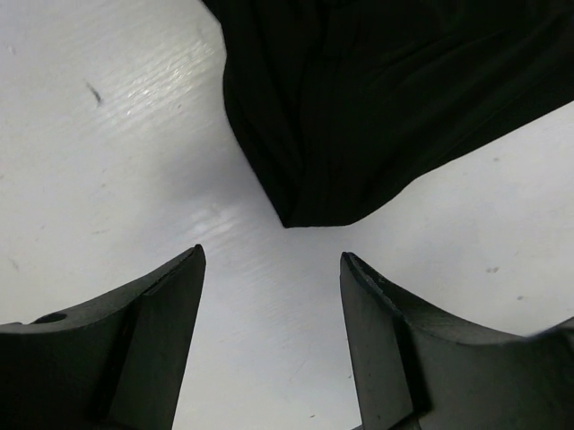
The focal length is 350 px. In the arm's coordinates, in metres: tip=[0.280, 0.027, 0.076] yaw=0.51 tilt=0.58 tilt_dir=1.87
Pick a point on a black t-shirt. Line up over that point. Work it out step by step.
Black t-shirt: at (353, 96)
Spot straight below the gripper: (261, 210)
Offset right in the picture ≈ 0.051 m
Offset up in the picture ≈ 0.067 m
Picture right, in the arm's axes = (cos(yaw), sin(yaw)) = (cos(0.51), sin(0.51)) = (0.873, 0.488)
Picture up, in the arm's axes = (-sin(yaw), cos(yaw)) = (-0.488, 0.873)
Move = offset right · picture right + offset up · picture up = 0.051 · (0.873, 0.488) + 0.067 · (-0.488, 0.873) = (0.012, 0.083) m
New position = tip + move = (0.280, 0.027) + (0.012, 0.083) = (0.292, 0.110) m
Distance to move = √(0.012² + 0.083²) = 0.084 m
Lined up to begin with (within 0.02 m)? 0.084 ≥ 0.02, so no
